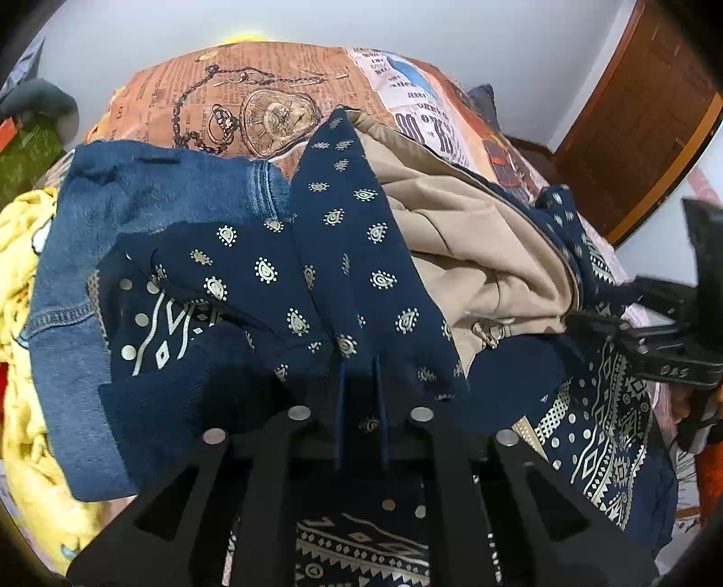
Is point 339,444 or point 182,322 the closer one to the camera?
point 339,444

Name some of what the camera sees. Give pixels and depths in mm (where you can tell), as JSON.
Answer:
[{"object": "wooden door", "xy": [646, 118]}, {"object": "newspaper-print sheet", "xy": [280, 90], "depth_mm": 322}]

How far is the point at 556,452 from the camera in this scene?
136 mm

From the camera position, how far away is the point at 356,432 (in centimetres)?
10.5

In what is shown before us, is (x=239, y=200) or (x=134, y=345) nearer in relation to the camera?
(x=134, y=345)

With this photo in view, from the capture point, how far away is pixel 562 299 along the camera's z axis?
0.172 meters

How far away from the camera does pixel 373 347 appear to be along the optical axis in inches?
4.61

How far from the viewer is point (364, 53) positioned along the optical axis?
403 millimetres

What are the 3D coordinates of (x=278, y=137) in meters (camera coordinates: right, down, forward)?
(-0.115, -0.212, 0.327)

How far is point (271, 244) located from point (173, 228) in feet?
0.166

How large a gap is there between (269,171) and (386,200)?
8.9 centimetres

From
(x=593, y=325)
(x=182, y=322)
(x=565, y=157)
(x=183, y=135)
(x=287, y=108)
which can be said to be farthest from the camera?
(x=565, y=157)

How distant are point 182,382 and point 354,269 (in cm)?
9.1

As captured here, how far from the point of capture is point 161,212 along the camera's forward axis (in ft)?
0.491

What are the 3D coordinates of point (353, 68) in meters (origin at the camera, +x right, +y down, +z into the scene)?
(-0.016, -0.398, 0.377)

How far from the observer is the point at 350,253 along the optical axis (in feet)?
0.420

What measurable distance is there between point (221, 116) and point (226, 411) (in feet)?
1.134

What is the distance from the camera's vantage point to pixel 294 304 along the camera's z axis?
0.383 ft
